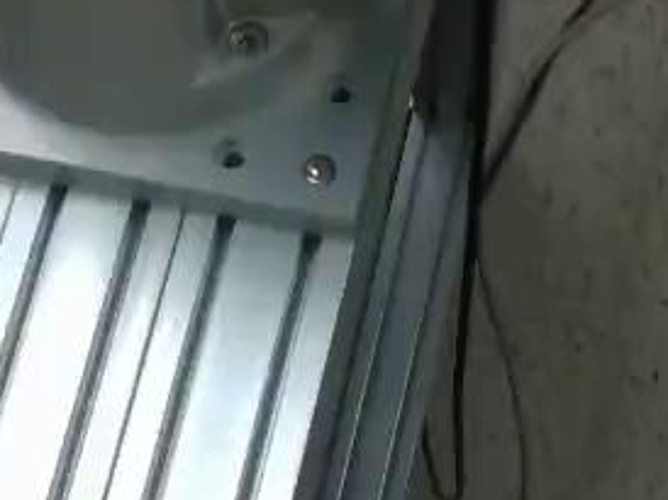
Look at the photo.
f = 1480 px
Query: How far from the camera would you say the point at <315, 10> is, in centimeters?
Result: approximately 48.0 centimeters
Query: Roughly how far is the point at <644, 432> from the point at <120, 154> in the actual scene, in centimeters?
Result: approximately 84.2 centimeters
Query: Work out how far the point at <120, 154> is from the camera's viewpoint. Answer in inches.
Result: approximately 19.2 inches
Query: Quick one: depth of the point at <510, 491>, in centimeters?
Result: approximately 123.3 centimeters
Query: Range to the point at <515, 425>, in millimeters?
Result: approximately 1252 millimeters
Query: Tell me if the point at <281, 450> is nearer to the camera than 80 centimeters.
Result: yes
